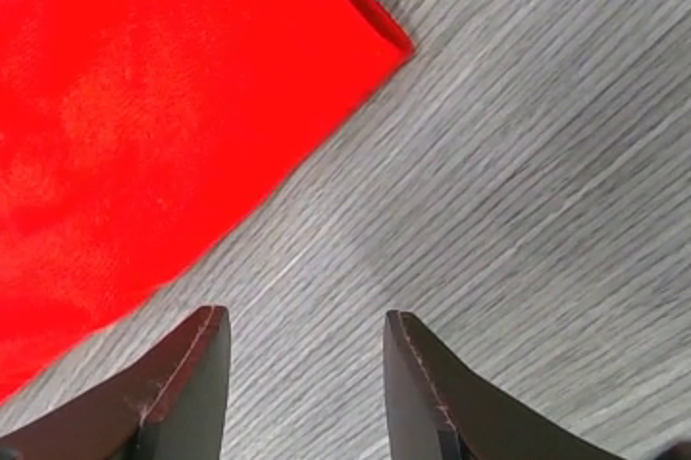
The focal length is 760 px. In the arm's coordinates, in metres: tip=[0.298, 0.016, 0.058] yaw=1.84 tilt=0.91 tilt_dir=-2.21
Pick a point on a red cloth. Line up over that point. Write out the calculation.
Red cloth: pixel (16, 56)
Spot straight below the gripper: (418, 285)
Error right in the picture: about -0.140 m
Error up in the picture: about 0.056 m
Picture right, in the arm's axes = (cos(yaw), sin(yaw)) = (cos(1.84), sin(1.84)) = (-0.266, 0.964)
Picture up, in the arm's axes = (-sin(yaw), cos(yaw)) = (-0.964, -0.266)
Move = error right * picture right + error up * picture up = -0.140 * (-0.266, 0.964) + 0.056 * (-0.964, -0.266) = (-0.017, -0.150) m
Goal = tip + move = (0.298, 0.016) + (-0.017, -0.150) = (0.281, -0.134) m
Length of the move = sqrt((-0.017)^2 + (-0.150)^2) = 0.151 m
Already lined up (within 0.02 m)? 0.151 >= 0.02, so no
